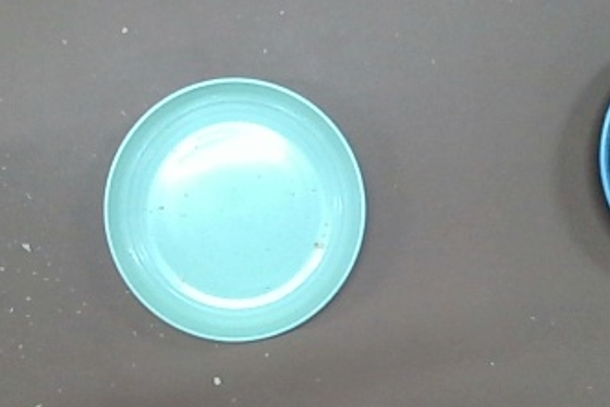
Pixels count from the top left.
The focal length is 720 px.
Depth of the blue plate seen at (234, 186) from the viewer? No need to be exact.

around 56 centimeters

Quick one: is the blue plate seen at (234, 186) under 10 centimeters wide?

no

